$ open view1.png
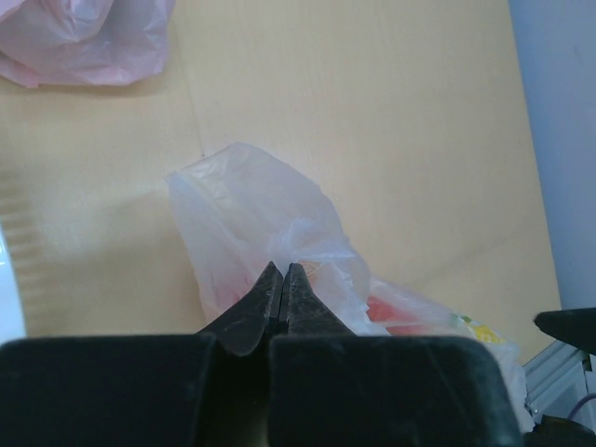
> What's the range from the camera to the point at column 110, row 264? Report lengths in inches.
roughly 11.6 inches
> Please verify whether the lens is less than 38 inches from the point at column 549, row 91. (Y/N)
Y
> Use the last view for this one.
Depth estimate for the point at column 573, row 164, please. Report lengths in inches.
roughly 23.8 inches
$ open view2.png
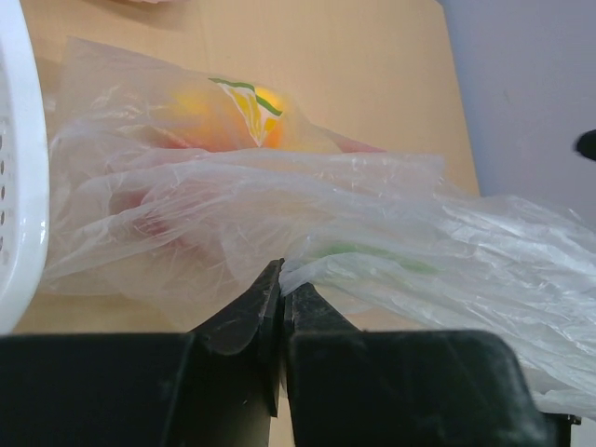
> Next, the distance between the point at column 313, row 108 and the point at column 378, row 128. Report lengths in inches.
roughly 5.2 inches
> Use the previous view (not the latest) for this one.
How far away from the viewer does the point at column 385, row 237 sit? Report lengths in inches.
roughly 17.4 inches
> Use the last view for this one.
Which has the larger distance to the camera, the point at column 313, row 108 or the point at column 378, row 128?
the point at column 378, row 128
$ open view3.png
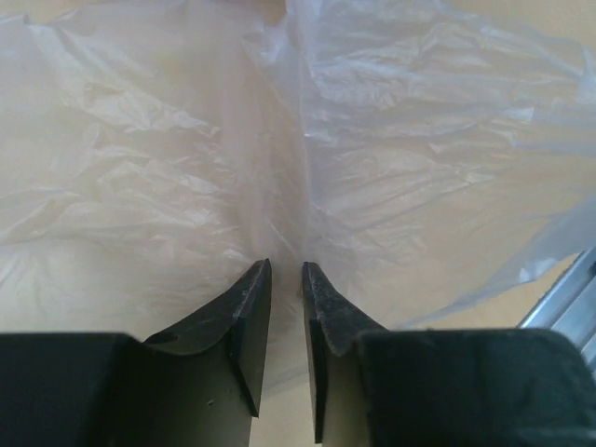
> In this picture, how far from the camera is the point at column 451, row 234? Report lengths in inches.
roughly 7.0 inches
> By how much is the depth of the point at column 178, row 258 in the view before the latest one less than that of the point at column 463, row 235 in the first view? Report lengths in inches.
10.7 inches
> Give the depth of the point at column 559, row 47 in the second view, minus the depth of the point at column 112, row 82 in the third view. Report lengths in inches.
19.6 inches
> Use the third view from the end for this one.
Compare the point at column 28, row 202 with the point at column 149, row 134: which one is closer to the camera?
the point at column 28, row 202
